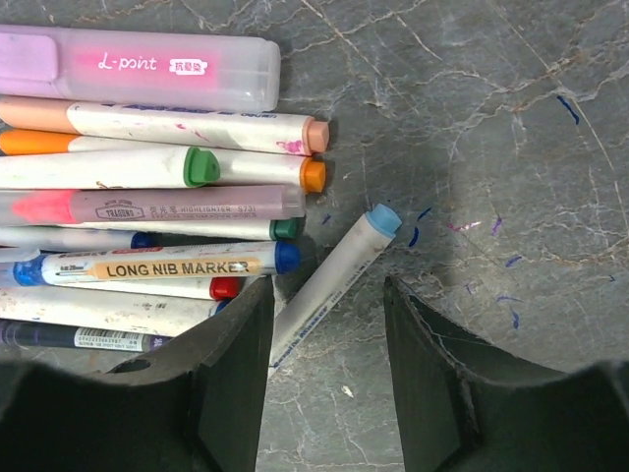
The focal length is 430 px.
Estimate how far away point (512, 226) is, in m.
0.143
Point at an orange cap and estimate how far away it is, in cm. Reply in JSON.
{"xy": [21, 142], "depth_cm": 15.4}
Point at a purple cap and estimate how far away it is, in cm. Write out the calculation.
Position in the image: (3, 61)
Edges: (3, 94), (8, 32)
Apparent span = sqrt((8 - 3)**2 + (94 - 32)**2) = 62 px
Actual span ~ 2.1 cm
Distance = focal length * actual span / apparent span = 430 * 2.1 / 62 = 14.6 cm
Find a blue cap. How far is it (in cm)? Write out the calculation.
Position in the image: (385, 221)
Edges: (371, 211), (397, 228)
Apparent span = sqrt((397 - 371)**2 + (228 - 211)**2) = 31 px
Actual span ~ 1.0 cm
Distance = focal length * actual span / apparent span = 430 * 1.0 / 31 = 13.9 cm
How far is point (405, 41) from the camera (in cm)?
13.7
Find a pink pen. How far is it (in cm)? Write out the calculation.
Position in the image: (214, 73)
Edges: (111, 100), (115, 32)
Apparent span = sqrt((115 - 111)**2 + (100 - 32)**2) = 68 px
Actual span ~ 2.2 cm
Distance = focal length * actual span / apparent span = 430 * 2.2 / 68 = 13.9 cm
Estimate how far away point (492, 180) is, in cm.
14.1
